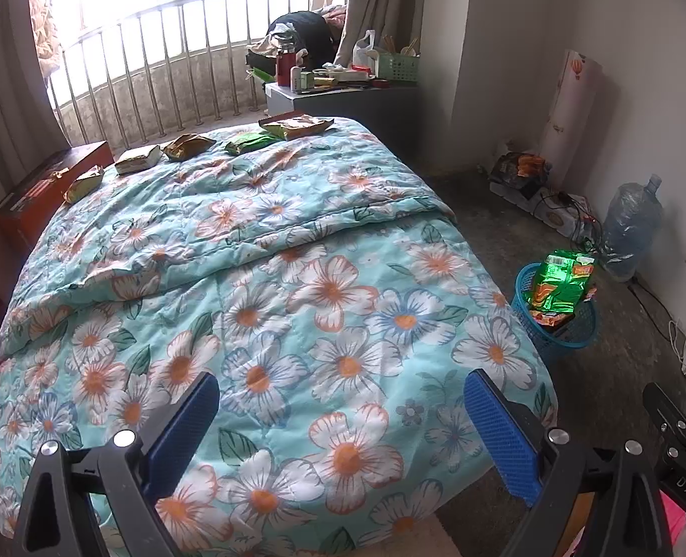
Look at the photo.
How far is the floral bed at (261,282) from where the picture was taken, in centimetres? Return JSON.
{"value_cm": 24.4}

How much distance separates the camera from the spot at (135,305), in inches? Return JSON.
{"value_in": 9.0}

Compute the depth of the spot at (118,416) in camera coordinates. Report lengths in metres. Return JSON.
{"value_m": 0.162}

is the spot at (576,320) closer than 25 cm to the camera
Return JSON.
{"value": false}

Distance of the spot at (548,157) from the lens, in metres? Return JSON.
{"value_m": 1.112}

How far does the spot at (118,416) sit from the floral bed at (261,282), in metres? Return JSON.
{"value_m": 0.158}

